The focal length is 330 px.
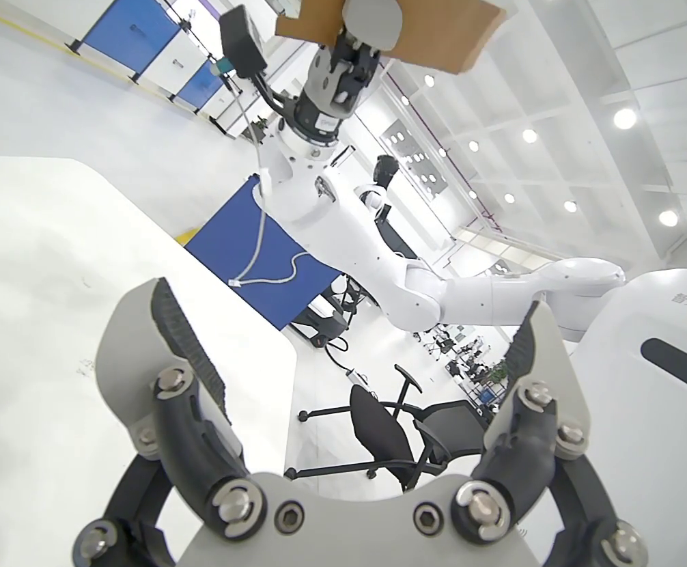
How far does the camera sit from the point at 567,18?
2953 millimetres

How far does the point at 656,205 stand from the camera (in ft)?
11.474

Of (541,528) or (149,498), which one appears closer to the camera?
(149,498)

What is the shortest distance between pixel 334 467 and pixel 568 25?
4.329 meters

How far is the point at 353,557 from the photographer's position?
0.172ft

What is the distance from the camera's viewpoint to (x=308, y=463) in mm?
1604

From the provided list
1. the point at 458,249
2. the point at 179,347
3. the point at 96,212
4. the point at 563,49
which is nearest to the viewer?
the point at 179,347

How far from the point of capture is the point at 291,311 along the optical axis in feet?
5.427

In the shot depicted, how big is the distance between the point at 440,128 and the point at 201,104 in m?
4.162

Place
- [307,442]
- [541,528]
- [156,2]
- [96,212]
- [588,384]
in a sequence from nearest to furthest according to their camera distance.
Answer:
[541,528] → [588,384] → [96,212] → [307,442] → [156,2]

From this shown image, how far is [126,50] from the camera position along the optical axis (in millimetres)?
3751

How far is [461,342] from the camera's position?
520.6 cm

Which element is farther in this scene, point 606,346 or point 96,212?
point 96,212

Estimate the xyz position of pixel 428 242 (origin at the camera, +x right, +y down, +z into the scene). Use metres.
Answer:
(1.456, -0.704, 5.552)

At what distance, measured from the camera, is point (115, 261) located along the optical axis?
0.507 m

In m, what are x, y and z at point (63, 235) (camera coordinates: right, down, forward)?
(-0.393, -0.068, 0.458)

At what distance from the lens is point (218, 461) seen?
70 mm

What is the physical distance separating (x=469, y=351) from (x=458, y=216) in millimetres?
2434

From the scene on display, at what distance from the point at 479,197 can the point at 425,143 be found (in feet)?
4.577

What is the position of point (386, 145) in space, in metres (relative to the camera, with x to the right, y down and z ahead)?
(0.753, -2.432, 5.742)

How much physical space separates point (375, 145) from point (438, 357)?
3766 millimetres

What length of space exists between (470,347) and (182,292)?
5200 millimetres

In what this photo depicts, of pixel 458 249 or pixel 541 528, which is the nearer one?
pixel 541 528
